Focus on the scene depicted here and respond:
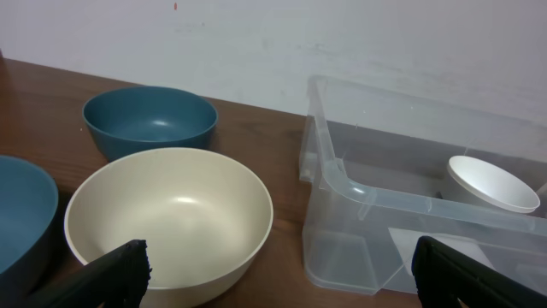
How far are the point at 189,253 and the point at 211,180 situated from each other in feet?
0.26

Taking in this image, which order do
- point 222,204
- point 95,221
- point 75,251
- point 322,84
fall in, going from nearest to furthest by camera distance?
point 75,251, point 95,221, point 222,204, point 322,84

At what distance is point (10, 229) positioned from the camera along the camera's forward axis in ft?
0.84

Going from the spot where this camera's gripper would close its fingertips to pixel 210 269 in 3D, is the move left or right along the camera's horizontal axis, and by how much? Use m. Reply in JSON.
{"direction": "left", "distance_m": 0.060}

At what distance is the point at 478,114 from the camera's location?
425mm

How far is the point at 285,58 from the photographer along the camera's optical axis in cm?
58.3

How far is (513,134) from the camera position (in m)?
0.44

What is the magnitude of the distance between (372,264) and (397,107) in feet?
0.88

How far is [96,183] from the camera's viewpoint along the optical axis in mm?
246

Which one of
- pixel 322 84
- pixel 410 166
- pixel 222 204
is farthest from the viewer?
pixel 410 166

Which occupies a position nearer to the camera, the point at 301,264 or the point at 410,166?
the point at 301,264

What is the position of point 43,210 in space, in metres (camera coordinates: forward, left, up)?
(0.246, 0.208, -0.050)

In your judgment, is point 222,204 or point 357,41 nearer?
point 222,204

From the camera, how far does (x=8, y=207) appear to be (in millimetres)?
261

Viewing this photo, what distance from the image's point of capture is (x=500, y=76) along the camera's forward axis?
58.7cm

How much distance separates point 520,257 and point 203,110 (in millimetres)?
388

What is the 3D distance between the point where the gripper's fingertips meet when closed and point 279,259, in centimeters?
21.0

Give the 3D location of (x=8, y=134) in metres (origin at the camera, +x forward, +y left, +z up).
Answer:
(0.373, 0.363, 0.027)

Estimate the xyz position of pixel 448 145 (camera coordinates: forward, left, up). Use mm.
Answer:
(456, -287, 16)

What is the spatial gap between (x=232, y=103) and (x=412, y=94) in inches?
15.70

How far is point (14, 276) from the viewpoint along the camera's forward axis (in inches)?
6.92

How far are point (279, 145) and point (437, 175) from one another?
0.28 meters

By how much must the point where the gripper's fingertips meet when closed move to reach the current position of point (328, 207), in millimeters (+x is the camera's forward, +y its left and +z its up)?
(124, -43, -8)

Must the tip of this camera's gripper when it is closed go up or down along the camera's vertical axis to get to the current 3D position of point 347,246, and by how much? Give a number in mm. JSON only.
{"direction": "down", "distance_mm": 44}

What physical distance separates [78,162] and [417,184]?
506 mm

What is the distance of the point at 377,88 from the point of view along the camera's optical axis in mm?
410

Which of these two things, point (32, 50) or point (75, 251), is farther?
point (32, 50)
